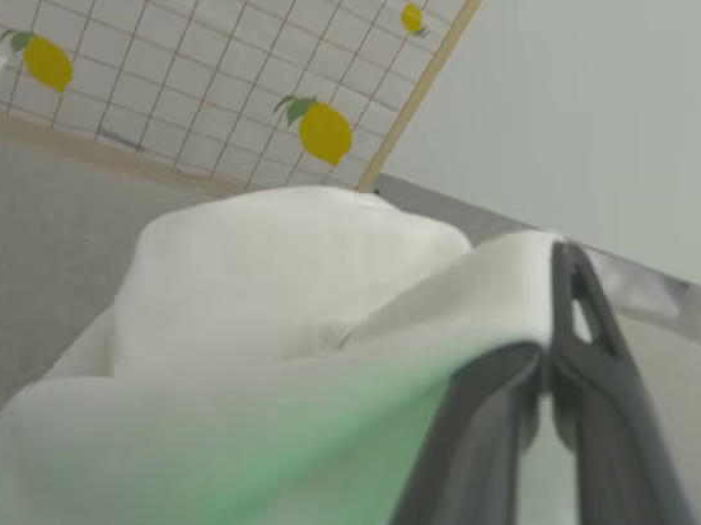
The camera sees the surface at x=692, y=320 at a depth of 160.8 centimeters.
The surface at x=255, y=31 lies at roughly 82.9 centimeters from the camera.
Checking the surface at x=597, y=56 against the surface at x=103, y=32, the one with less depth is the surface at x=103, y=32.
